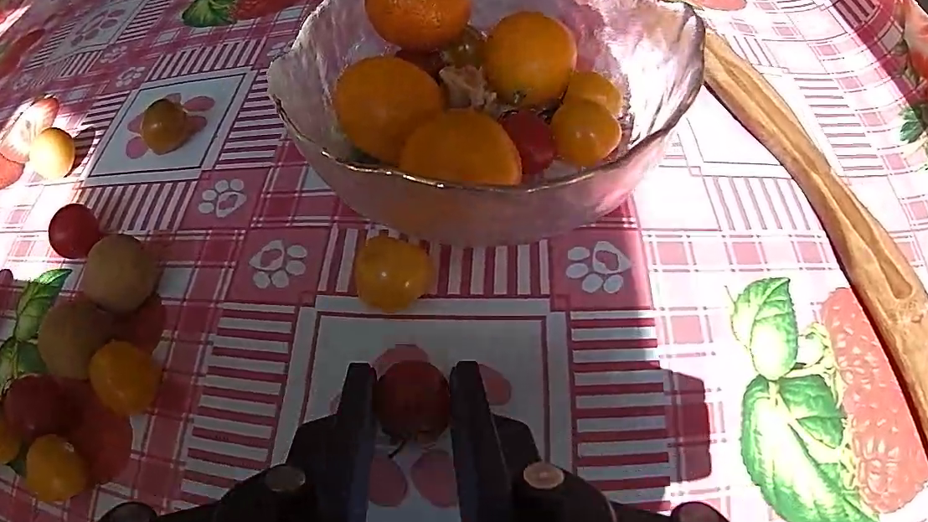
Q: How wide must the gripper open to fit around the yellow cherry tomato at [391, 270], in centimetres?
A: 2.1 centimetres.
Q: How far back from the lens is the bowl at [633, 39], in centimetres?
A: 15.2 centimetres.
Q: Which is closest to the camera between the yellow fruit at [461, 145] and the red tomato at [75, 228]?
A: The yellow fruit.
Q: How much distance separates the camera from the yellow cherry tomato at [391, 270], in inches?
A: 5.2 inches.
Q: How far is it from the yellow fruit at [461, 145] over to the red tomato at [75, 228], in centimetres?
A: 14.1 centimetres.
